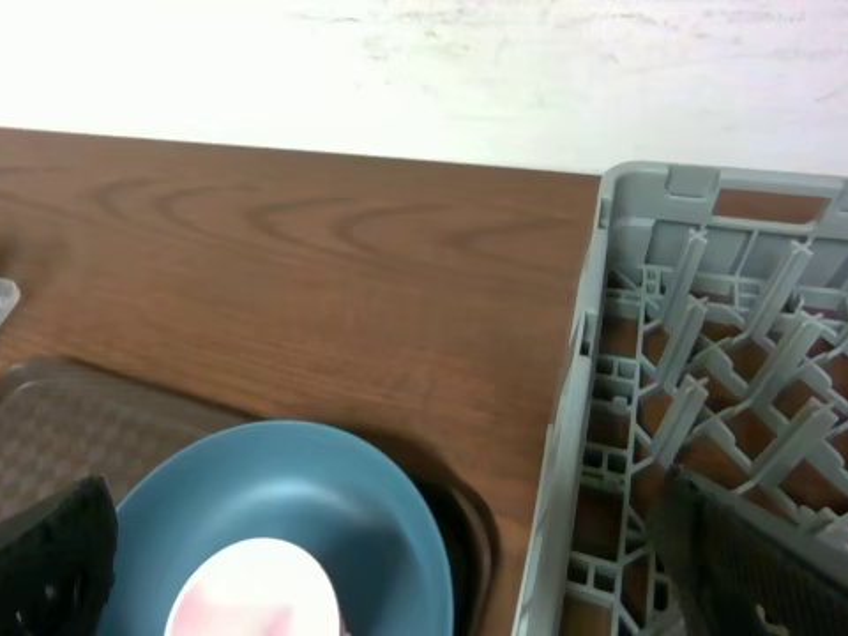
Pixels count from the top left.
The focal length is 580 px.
How far forward is the light-blue bowl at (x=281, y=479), measured from the fingertips along where the gripper points?
a: 13.2 cm b: 20.7 cm
Answer: b
Is the light-blue bowl to the gripper's left or to its right?
a: right b: left
Answer: b
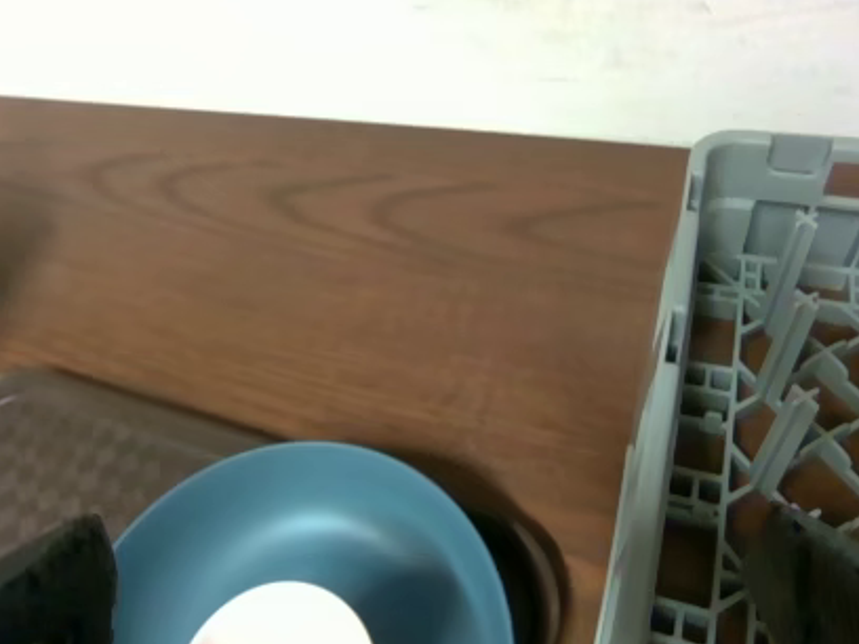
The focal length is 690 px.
How far forward is the light-blue bowl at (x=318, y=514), measured from the fingertips along where the gripper points?
a: 45.0 cm b: 9.5 cm c: 20.7 cm
Answer: c
Is the light-blue bowl to the gripper's left or to its right?
a: right b: left
Answer: b
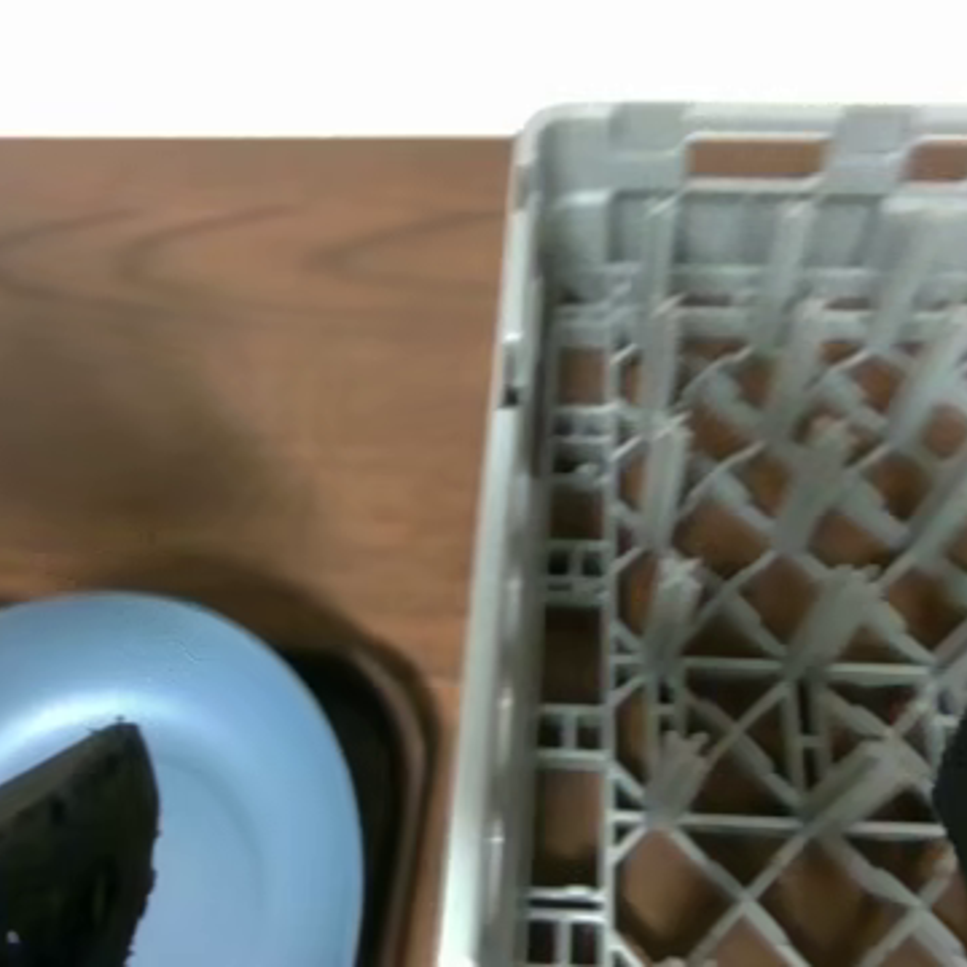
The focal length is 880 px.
How far forward is the plate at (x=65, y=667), measured from the fingertips along where the gripper points?
a: 17.9 cm b: 26.1 cm
Answer: a
Is the plate to the gripper's left or to its right?
a: left b: right
Answer: a
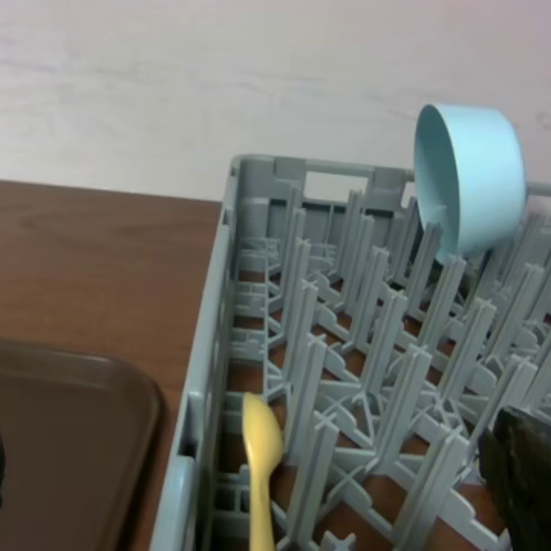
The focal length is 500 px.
How far forward is the pale rounded cup, measured from the fingertips along where the gripper points?
a: 24.0 cm b: 46.9 cm
Answer: a
Is the pale rounded cup to the gripper's left or to its right?
a: right b: left
Answer: a
